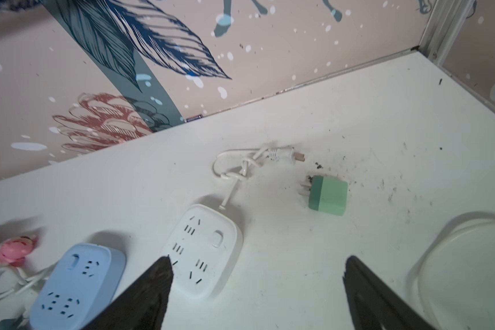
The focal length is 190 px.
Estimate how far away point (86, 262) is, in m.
0.277
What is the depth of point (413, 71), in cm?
36.7
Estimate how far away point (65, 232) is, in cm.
35.5
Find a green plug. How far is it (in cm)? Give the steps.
Position in the image: (328, 188)
Opposite edges: (310, 192), (346, 198)
Apparent size = sqrt((346 - 310)**2 + (198 - 192)**2) = 36 px
True size ~ 4.6 cm
Depth = focal length * true size / apparent size = 190 * 4.6 / 36 = 24.3 cm
